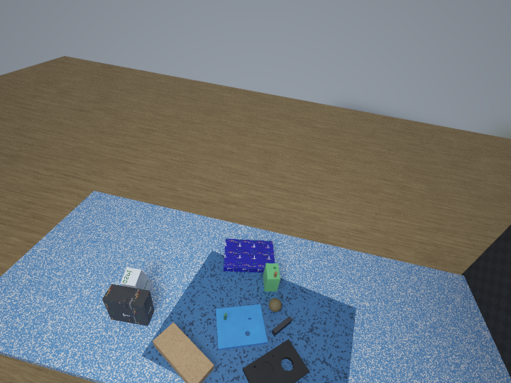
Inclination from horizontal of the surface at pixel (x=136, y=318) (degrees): 90°
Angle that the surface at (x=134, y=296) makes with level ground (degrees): 0°
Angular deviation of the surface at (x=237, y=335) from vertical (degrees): 90°
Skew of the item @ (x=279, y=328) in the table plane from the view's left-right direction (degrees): 39°
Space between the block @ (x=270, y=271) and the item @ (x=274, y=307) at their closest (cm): 3.9 centimetres
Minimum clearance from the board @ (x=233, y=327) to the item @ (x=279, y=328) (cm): 1.9 centimetres
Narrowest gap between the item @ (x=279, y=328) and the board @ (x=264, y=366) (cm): 3.1 centimetres
